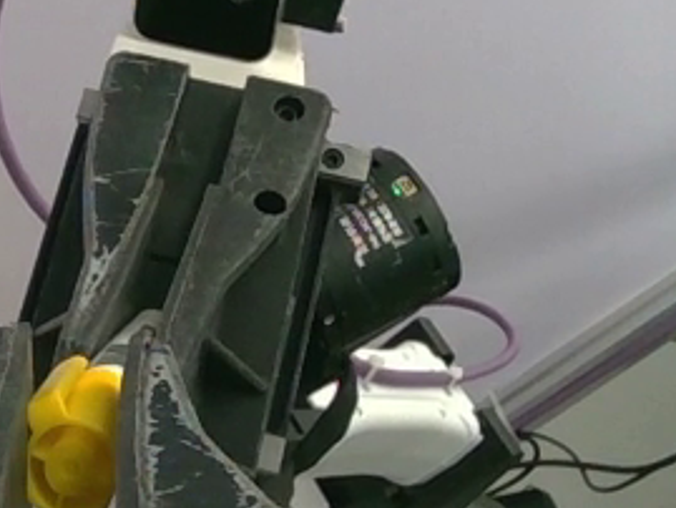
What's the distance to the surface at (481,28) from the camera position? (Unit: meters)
About 0.798 m
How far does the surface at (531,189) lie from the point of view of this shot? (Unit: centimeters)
About 85.9 cm
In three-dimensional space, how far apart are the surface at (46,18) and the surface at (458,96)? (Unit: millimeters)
About 306 mm
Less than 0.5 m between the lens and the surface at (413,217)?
Yes
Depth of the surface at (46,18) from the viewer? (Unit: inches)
About 29.3 in
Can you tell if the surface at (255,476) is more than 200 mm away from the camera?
Yes
